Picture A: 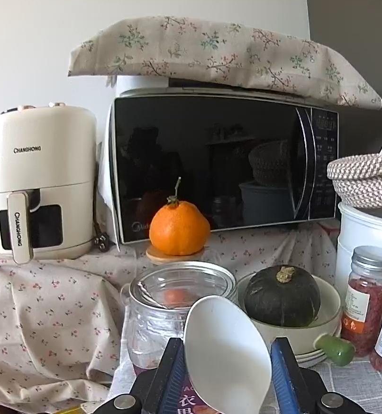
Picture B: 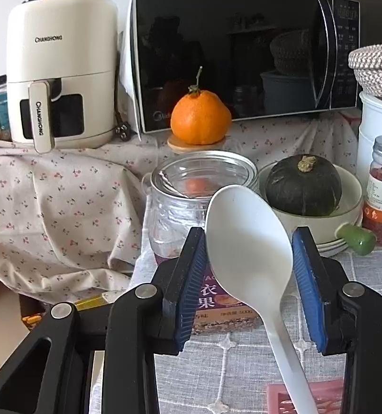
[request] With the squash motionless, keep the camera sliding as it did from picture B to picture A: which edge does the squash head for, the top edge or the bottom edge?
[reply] the bottom edge
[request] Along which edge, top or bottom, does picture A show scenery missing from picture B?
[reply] top
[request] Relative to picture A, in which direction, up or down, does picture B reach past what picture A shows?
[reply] down
